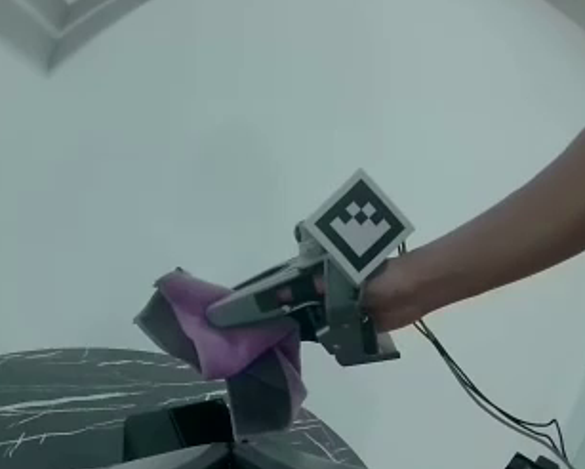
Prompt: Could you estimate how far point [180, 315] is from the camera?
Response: 25.5 cm

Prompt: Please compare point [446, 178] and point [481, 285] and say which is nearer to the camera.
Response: Point [481, 285]

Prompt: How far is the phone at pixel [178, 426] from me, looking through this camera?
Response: 22.5 cm

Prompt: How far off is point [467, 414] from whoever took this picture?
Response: 74.2 cm

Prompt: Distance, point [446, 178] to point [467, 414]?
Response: 72.8 cm

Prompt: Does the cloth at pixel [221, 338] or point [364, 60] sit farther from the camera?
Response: Point [364, 60]

